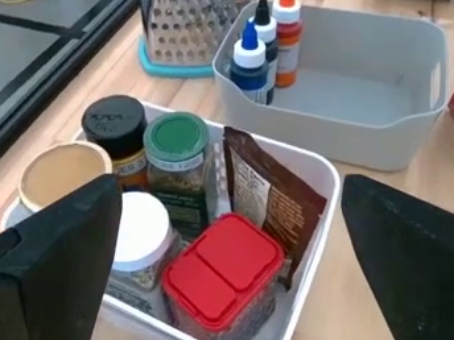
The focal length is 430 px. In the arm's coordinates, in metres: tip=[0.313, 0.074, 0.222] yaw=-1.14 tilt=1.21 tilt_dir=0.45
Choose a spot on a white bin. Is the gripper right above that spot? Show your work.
White bin: pixel (305, 164)
Going straight down, the gripper lands: below the image
Error right in the image: about 0.058 m
Error up in the image: about 0.137 m
Image right, in the arm's axes = (cos(yaw), sin(yaw)) = (cos(-1.14), sin(-1.14)) = (0.418, -0.909)
Image up, in the arm's axes = (-sin(yaw), cos(yaw)) = (0.909, 0.418)
Move = error right * image right + error up * image up = 0.058 * (0.418, -0.909) + 0.137 * (0.909, 0.418) = (0.149, 0.005) m
Goal = tip + move = (0.313, 0.074) + (0.149, 0.005) = (0.462, 0.079) m
Length of the move = sqrt(0.149^2 + 0.005^2) = 0.149 m
Lined up (within 0.02 m)? 0.149 >= 0.02, so no
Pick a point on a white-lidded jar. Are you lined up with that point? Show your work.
White-lidded jar: pixel (147, 237)
Going straight down, the gripper lands: below the image
Error right in the image: about -0.045 m
Error up in the image: about 0.066 m
Image right, in the arm's axes = (cos(yaw), sin(yaw)) = (cos(-1.14), sin(-1.14)) = (0.418, -0.909)
Image up, in the arm's axes = (-sin(yaw), cos(yaw)) = (0.909, 0.418)
Move = error right * image right + error up * image up = -0.045 * (0.418, -0.909) + 0.066 * (0.909, 0.418) = (0.041, 0.068) m
Goal = tip + move = (0.313, 0.074) + (0.041, 0.068) = (0.354, 0.142) m
Length of the move = sqrt(0.041^2 + 0.068^2) = 0.079 m
Lined up (within 0.02 m)? 0.079 >= 0.02, so no
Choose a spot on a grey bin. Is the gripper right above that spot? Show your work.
Grey bin: pixel (360, 106)
Going straight down, the gripper lands: below the image
Error right in the image: about 0.150 m
Error up in the image: about 0.281 m
Image right, in the arm's axes = (cos(yaw), sin(yaw)) = (cos(-1.14), sin(-1.14)) = (0.418, -0.909)
Image up, in the arm's axes = (-sin(yaw), cos(yaw)) = (0.909, 0.418)
Move = error right * image right + error up * image up = 0.150 * (0.418, -0.909) + 0.281 * (0.909, 0.418) = (0.318, -0.019) m
Goal = tip + move = (0.313, 0.074) + (0.318, -0.019) = (0.631, 0.055) m
Length of the move = sqrt(0.318^2 + (-0.019)^2) = 0.319 m
Lined up (within 0.02 m)? 0.319 >= 0.02, so no
